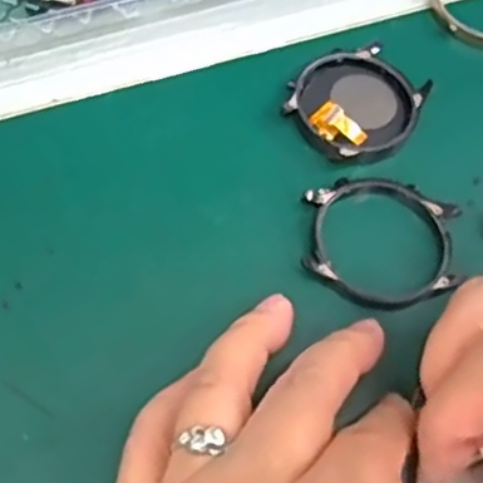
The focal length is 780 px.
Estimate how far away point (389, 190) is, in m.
0.264
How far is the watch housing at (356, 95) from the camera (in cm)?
29.3
